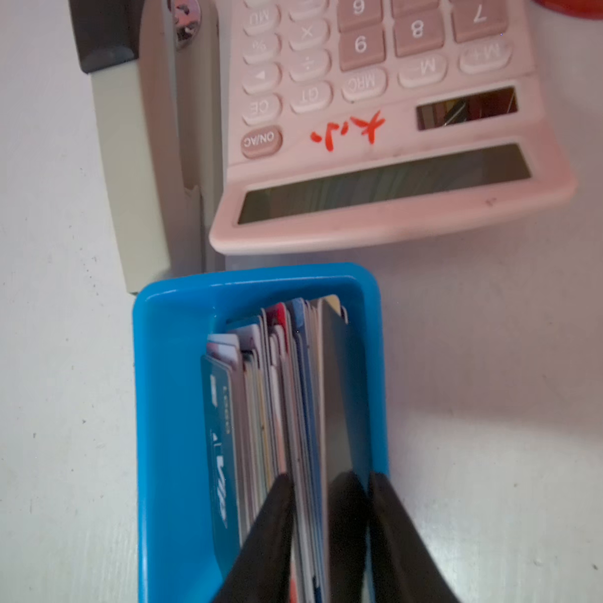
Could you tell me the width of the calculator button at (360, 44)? 1.7 cm
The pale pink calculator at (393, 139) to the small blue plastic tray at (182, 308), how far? 10.1 cm
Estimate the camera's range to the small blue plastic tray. 13.6 cm
